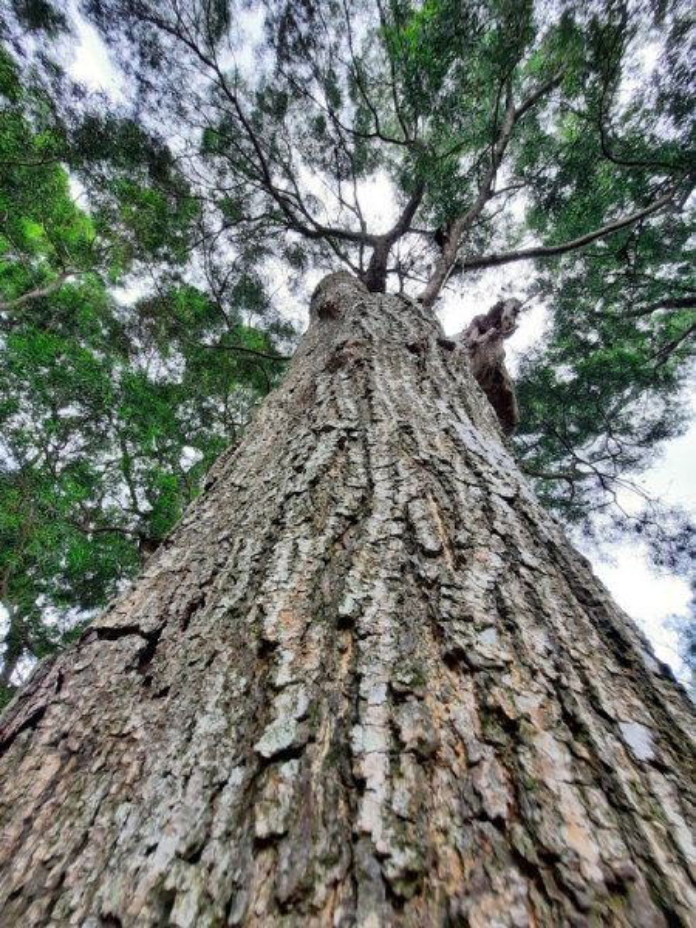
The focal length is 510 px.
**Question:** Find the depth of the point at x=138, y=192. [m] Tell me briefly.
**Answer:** Approximately 6.40 m.

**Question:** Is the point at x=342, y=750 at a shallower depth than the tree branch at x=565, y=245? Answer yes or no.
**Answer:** Yes.

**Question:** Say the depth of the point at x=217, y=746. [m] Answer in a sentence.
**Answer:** Its depth is about 1.38 m.

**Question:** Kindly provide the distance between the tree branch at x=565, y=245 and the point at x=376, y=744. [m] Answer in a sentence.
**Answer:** They're about 4.95 m apart.

